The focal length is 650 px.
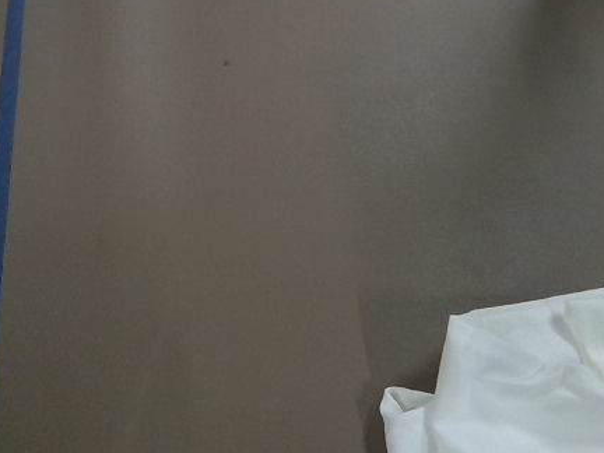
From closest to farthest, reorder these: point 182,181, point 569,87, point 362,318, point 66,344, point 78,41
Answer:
point 66,344, point 362,318, point 182,181, point 78,41, point 569,87

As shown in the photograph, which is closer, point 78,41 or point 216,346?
point 216,346

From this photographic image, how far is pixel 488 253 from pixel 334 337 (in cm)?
9.8

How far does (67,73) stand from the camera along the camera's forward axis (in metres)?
0.369

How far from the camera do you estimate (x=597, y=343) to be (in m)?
0.328

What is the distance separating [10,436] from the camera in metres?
0.283

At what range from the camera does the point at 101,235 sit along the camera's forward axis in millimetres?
328

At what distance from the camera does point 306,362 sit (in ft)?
1.018

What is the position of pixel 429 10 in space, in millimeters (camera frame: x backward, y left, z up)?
(-421, -82, 139)

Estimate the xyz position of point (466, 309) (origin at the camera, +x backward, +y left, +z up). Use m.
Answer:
(-0.332, -0.084, -0.043)

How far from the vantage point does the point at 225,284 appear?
1.061ft

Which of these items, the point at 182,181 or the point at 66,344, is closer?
the point at 66,344

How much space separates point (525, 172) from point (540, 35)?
4.24 inches

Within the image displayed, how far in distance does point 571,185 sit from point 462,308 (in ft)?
0.349

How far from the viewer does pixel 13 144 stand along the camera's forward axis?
0.345m

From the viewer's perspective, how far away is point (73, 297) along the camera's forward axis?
313mm

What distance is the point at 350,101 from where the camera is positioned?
38.2 cm

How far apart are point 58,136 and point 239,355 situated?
0.510 ft

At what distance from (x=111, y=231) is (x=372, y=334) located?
0.141 metres

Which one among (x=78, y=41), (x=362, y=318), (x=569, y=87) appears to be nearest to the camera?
(x=362, y=318)

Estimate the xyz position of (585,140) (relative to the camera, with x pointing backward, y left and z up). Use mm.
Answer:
(-389, -169, 51)

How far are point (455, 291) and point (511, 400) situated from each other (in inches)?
2.36

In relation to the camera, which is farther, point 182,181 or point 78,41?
point 78,41
